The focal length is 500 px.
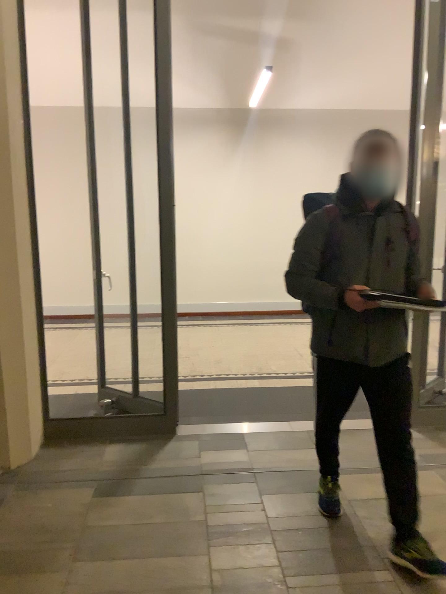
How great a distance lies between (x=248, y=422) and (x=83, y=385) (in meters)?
1.60

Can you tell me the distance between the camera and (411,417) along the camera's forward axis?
3484 millimetres

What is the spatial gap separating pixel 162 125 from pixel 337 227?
63.8 inches

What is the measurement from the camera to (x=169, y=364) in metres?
3.39

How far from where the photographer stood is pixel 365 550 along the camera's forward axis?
222 cm

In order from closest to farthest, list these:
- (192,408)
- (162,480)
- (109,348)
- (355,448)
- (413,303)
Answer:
(413,303) → (162,480) → (355,448) → (192,408) → (109,348)

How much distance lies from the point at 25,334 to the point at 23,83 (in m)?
1.48

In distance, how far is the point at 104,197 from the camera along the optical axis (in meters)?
4.66

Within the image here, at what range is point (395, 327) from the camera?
2232mm

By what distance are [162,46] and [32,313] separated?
1861mm

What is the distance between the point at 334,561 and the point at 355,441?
1.15 meters

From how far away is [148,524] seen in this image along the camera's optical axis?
240cm

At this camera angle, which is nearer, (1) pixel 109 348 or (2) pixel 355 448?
(2) pixel 355 448

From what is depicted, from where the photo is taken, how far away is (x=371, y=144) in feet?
6.78

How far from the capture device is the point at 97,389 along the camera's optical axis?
362 cm

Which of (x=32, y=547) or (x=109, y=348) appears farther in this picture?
(x=109, y=348)

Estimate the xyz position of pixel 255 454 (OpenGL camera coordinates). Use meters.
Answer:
(0.21, -1.03, -3.10)

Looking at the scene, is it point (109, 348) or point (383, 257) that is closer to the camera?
point (383, 257)

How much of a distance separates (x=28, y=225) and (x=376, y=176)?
2072 millimetres

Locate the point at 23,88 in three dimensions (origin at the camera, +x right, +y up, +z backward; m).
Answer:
(-1.16, 1.18, -2.88)

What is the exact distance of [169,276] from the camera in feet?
10.9

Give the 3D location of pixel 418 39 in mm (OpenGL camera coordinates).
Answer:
(1286, 1648, -3248)

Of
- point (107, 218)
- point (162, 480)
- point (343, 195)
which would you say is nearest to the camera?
point (343, 195)
